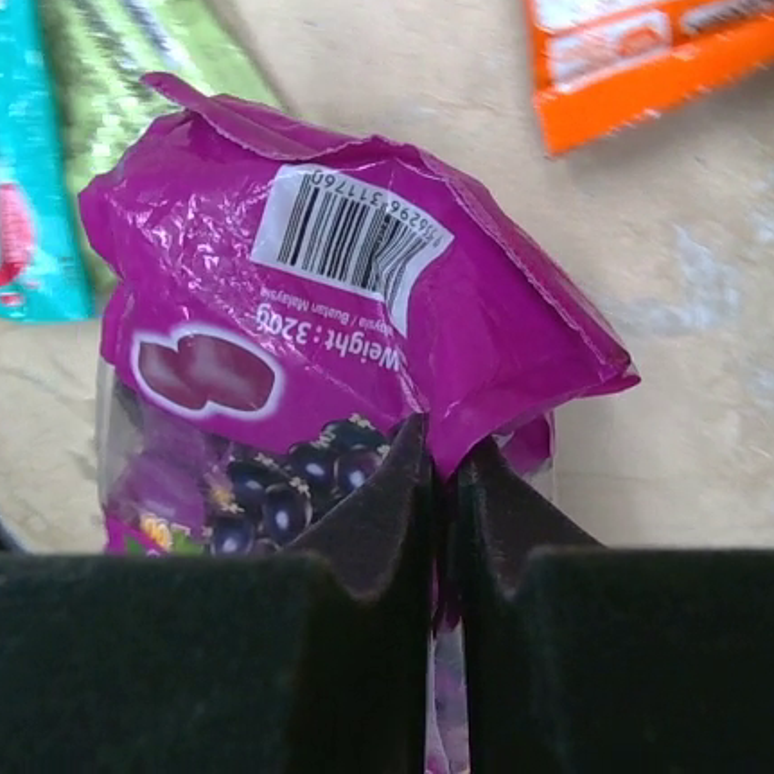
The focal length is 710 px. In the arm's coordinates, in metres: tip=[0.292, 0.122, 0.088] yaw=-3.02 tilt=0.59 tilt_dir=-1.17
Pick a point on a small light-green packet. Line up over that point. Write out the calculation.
Small light-green packet: pixel (126, 15)
Spot straight below the gripper: (493, 323)
Error right in the picture ≈ -0.106 m
Error up in the picture ≈ 0.091 m
Picture right, in the arm's axes = (cos(yaw), sin(yaw)) = (cos(-3.02), sin(-3.02)) = (-0.993, -0.121)
Picture up, in the arm's axes = (-sin(yaw), cos(yaw)) = (0.121, -0.993)
Move = error right * picture right + error up * picture up = -0.106 * (-0.993, -0.121) + 0.091 * (0.121, -0.993) = (0.116, -0.078) m
New position = tip + move = (0.292, 0.122) + (0.116, -0.078) = (0.408, 0.044) m
Length of the move = sqrt(0.116^2 + (-0.078)^2) = 0.140 m
Lined up before the move (within 0.02 m)? 0.140 >= 0.02, so no
